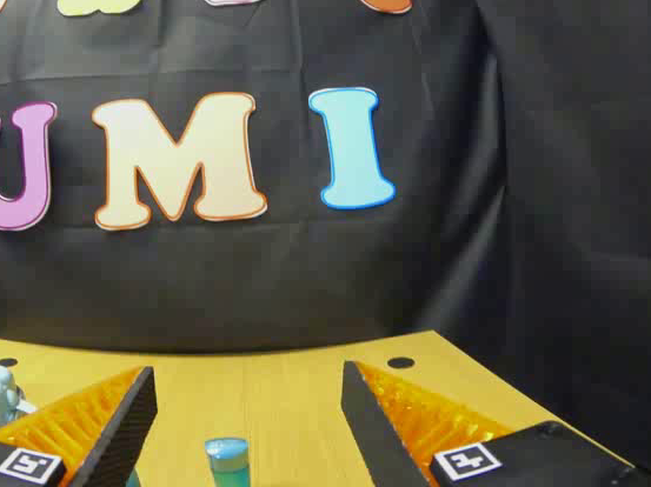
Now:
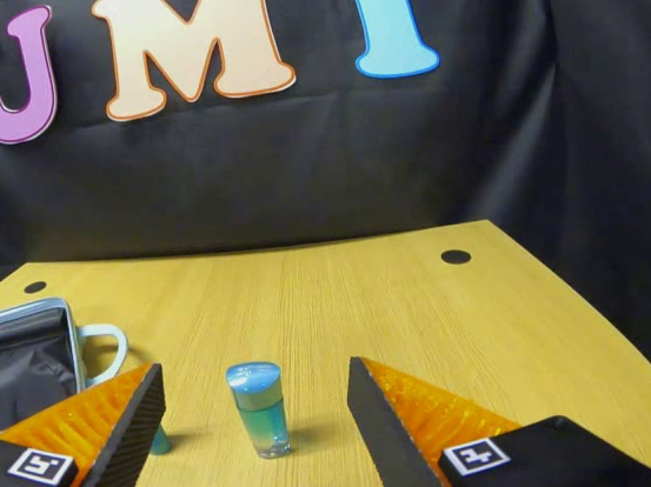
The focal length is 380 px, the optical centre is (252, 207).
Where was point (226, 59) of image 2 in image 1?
[207, 183]
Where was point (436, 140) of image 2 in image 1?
[387, 261]
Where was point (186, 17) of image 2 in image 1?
[176, 137]
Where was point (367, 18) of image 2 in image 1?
[335, 150]
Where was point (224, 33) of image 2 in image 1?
[207, 158]
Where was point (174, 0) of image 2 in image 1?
[167, 119]
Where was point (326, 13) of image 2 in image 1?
[300, 144]
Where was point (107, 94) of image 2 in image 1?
[97, 202]
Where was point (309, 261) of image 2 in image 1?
[267, 366]
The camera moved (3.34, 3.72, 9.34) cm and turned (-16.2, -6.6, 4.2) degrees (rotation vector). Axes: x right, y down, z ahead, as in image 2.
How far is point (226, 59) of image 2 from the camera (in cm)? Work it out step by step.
Match in image 1: (207, 183)
Lens distortion: too large to triangulate
Depth by eye ≈ 67.2 cm
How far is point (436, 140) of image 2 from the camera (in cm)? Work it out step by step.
Match in image 1: (387, 261)
Lens distortion: too large to triangulate
Depth by eye ≈ 68.8 cm
